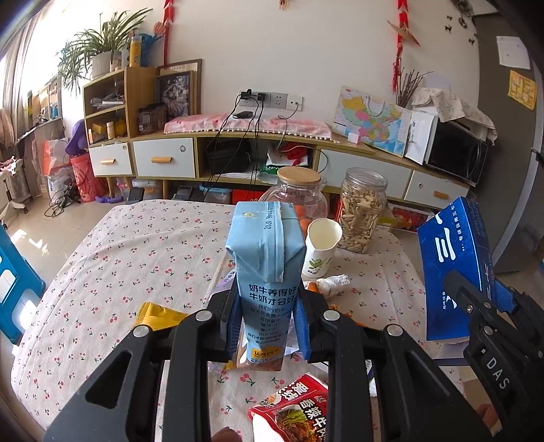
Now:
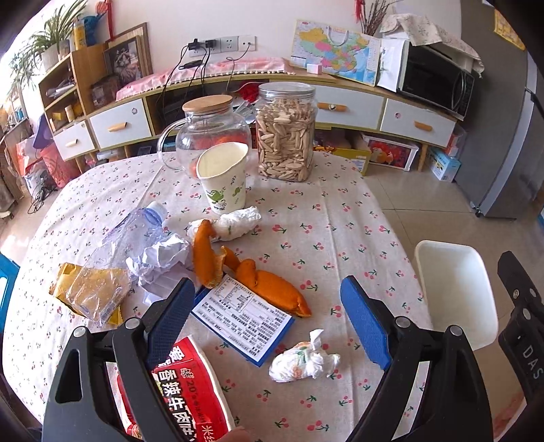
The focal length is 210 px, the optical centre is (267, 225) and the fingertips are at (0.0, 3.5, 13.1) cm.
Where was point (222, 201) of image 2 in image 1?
[319, 267]
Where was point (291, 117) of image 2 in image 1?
[371, 204]
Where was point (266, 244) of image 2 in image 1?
[349, 302]
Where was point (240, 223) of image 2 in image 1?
[336, 286]
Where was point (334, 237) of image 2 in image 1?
[392, 298]
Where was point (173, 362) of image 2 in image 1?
[300, 394]
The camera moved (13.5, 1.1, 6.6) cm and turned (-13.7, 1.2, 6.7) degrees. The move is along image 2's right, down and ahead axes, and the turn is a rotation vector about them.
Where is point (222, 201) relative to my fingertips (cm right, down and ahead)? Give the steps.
Match in image 1: (319, 267)
Lens distortion: small
Corrected for the turn = (319, 267) rotated by (13.7, -1.2, -6.7) degrees = (315, 210)
Parallax in x = 315 - 222 = 93 px
Pixels from centre = 315 - 267 = 48 px
Depth = (focal length * move right - pixels from centre * move ahead) / parallax = (210 * 13.5 - 48 * 6.6) / 93 = (2835 - 316.8) / 93 = 2518.2 / 93 = 27.1 cm
Right of the camera ≈ -6.0 cm
Down from the camera ≈ -3.2 cm
Offset = (right, down, depth) - fingertips = (-6.0, -3.2, 27.1) - (0.0, 3.5, 13.1) = (-6.0, -6.7, 14.0) cm
Would the fingertips close on that exact spot? no
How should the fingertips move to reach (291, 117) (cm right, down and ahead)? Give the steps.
Match in image 1: (371, 204)
Lens distortion: too large to triangulate
Estimated depth ≈ 26.2 cm
Right of the camera ≈ 3.3 cm
Down from the camera ≈ -14.9 cm
Offset = (right, down, depth) - fingertips = (3.3, -14.9, 26.2) - (0.0, 3.5, 13.1) = (3.3, -18.4, 13.1) cm
Would the fingertips close on that exact spot? no
